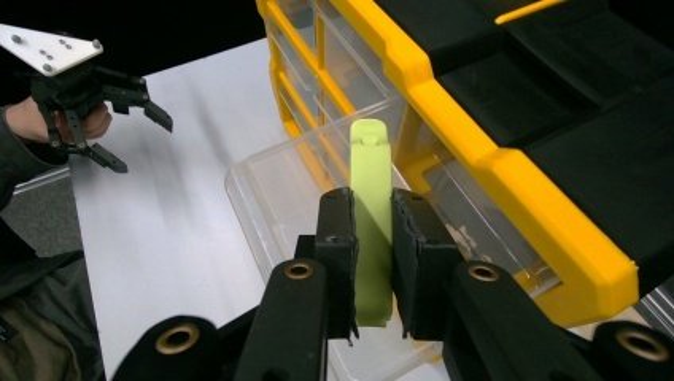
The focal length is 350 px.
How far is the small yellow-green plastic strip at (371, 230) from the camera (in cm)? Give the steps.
Physical size ≈ 5.6 cm
Edges: (371, 119), (371, 326)
Apparent size = 326 - 119 = 207 px
Distance = focal length × physical size / apparent size = 350 × 5.6 / 207 = 9.5 cm
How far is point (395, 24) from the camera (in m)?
0.190
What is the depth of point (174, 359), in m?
0.051
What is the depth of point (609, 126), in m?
0.154
